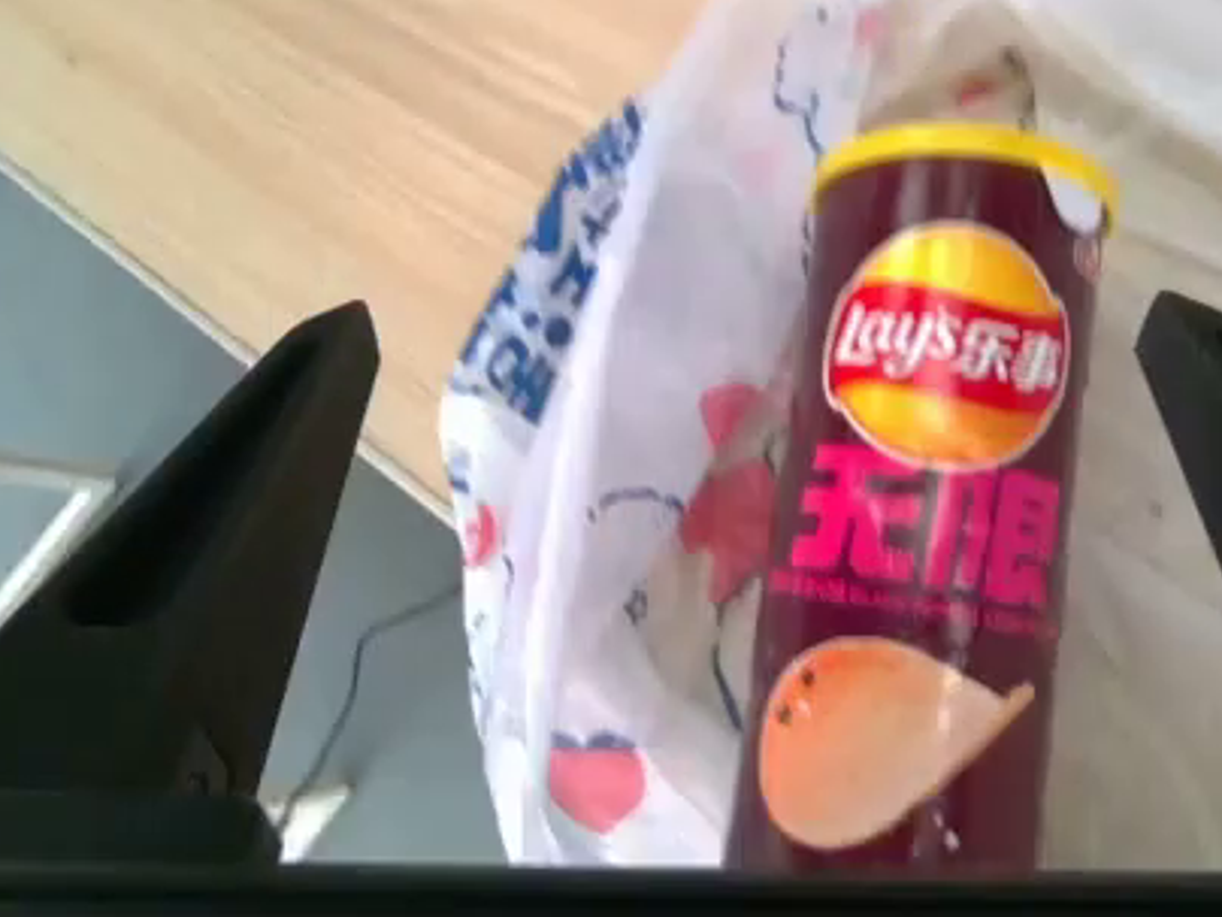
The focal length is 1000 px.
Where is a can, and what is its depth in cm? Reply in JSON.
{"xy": [914, 585], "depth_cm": 18.4}
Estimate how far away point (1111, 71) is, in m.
0.25
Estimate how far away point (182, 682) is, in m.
0.07
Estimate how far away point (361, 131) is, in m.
0.35
